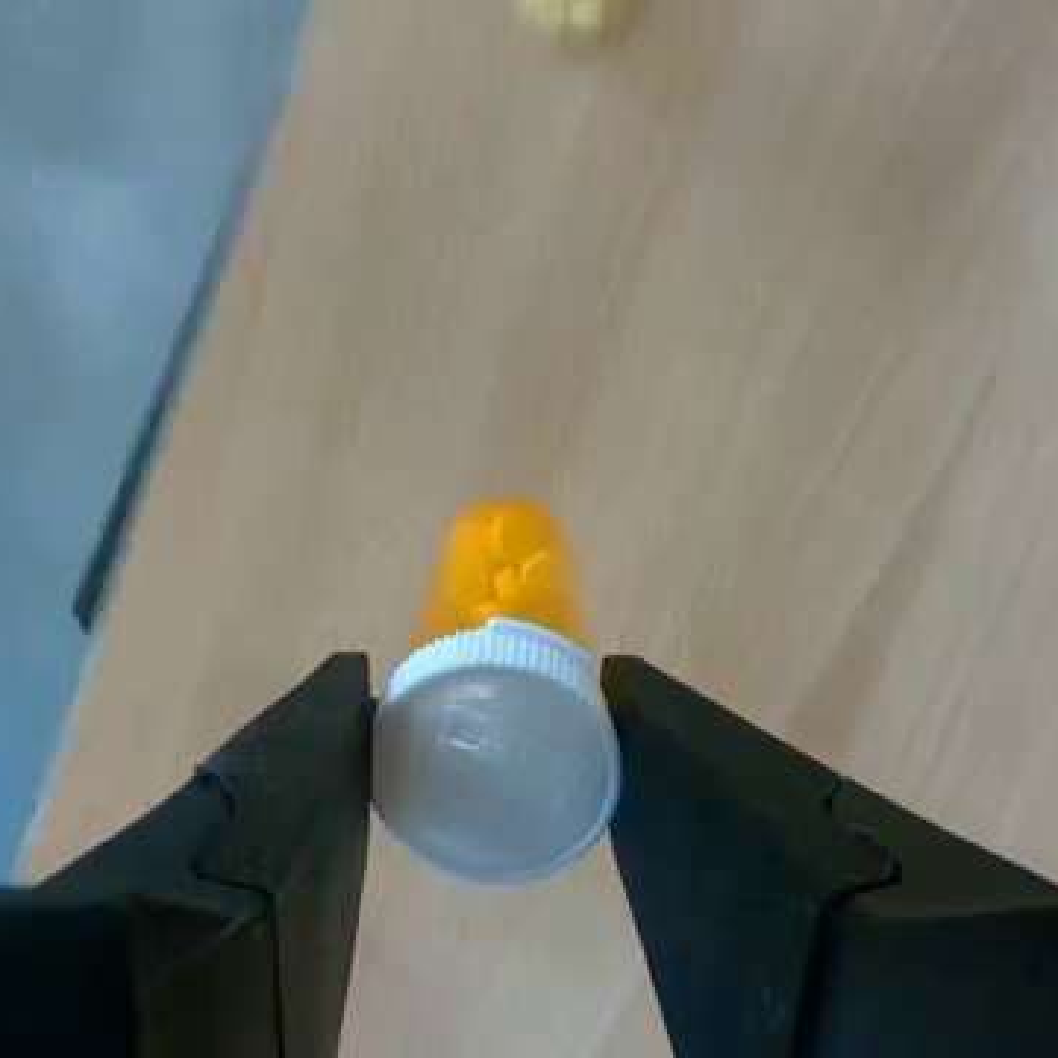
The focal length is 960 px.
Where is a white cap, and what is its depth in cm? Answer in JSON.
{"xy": [498, 736], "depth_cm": 9.3}
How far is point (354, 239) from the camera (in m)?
0.187
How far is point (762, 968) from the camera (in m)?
0.069
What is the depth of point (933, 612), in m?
0.167
